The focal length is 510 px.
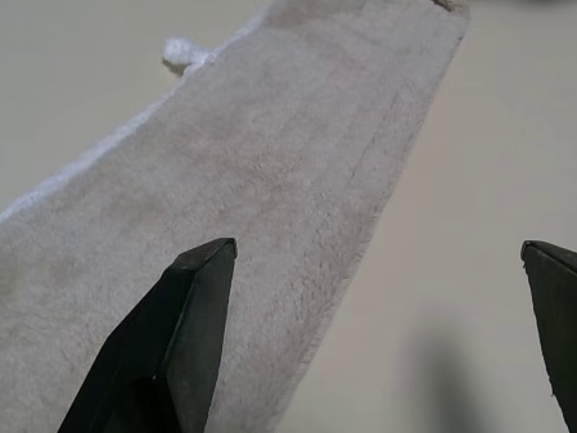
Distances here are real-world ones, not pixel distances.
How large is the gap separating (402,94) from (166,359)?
0.711ft

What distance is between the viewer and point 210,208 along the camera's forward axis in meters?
0.208

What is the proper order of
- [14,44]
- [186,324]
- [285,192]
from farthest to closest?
[14,44] > [285,192] > [186,324]

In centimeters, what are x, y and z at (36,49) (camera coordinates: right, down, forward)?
(-14.5, -9.7, 30.3)

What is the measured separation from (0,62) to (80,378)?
0.211 meters

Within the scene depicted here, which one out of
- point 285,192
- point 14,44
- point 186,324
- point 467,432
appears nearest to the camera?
point 186,324

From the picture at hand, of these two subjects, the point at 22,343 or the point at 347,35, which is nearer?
the point at 22,343

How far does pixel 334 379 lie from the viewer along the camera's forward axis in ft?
0.530

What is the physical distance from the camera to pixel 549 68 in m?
0.282

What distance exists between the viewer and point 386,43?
0.299 m

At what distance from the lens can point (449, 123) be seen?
0.813ft

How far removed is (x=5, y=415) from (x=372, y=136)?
0.573 feet

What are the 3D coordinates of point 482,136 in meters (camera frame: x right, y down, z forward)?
(0.095, -0.039, 0.241)

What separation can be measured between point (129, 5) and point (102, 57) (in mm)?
65

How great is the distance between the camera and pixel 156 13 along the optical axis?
332 millimetres

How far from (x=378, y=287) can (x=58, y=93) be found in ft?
0.644

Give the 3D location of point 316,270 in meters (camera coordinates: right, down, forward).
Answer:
(0.011, 0.020, 0.187)

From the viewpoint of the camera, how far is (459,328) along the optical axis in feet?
0.562

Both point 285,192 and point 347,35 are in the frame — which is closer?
point 285,192

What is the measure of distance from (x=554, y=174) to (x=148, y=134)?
189 millimetres

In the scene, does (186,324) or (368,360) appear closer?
(186,324)

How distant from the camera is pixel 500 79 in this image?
0.903 ft

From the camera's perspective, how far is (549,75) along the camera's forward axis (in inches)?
10.92
